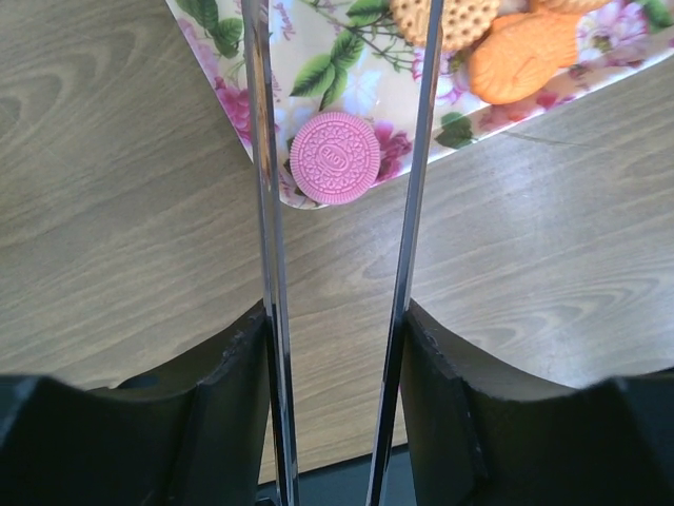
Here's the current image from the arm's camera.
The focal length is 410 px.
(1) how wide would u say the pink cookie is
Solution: Best guess: 4.3 centimeters.
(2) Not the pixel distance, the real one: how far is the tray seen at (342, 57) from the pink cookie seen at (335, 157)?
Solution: Straight line: 4.7 centimeters.
